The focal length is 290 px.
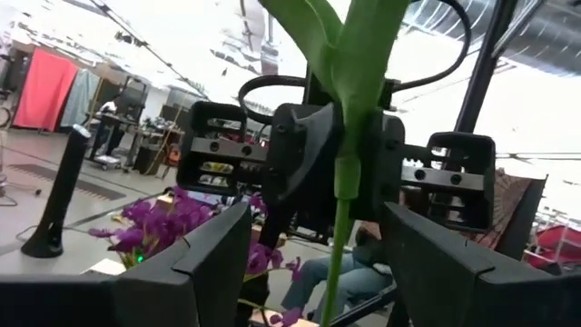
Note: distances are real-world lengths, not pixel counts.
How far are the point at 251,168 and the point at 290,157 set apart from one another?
0.034 meters

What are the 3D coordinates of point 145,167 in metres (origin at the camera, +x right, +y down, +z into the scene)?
(-2.625, 0.028, 5.243)

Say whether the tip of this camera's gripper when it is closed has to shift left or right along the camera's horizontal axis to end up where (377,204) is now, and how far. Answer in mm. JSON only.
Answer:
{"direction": "right", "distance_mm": 28}

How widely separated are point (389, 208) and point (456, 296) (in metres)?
0.036

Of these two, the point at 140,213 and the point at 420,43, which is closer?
the point at 140,213

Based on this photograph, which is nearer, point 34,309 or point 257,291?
point 34,309

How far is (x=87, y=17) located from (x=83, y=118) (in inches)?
61.42

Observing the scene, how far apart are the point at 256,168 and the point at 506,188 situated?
3002mm

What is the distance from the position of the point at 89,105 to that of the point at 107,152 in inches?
31.70

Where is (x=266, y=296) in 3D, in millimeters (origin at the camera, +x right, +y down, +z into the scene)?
(-57, 287, 646)

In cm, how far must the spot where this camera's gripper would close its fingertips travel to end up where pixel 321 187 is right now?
2.1

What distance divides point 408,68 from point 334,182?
159.31 inches

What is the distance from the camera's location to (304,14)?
98 mm

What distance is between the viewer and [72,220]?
9.608 feet

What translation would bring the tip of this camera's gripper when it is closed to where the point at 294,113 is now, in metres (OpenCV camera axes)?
(-0.009, -0.047, 0.051)

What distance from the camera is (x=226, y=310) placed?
0.078m

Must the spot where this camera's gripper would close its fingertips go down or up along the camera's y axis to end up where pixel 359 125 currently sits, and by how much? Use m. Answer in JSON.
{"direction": "up", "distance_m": 0.032}

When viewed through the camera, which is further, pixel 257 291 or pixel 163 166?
pixel 163 166

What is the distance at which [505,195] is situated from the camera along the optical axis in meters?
2.500

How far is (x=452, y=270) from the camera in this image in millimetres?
66

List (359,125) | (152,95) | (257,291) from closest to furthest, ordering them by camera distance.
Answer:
(359,125) → (257,291) → (152,95)

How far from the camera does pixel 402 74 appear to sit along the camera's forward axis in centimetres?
383.8

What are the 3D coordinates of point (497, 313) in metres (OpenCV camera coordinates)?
(0.038, 0.027, 0.054)

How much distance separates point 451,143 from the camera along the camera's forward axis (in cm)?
17.8

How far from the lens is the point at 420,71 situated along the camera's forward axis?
362.8 centimetres

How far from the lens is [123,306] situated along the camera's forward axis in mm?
36

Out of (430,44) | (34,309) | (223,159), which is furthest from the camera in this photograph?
(430,44)
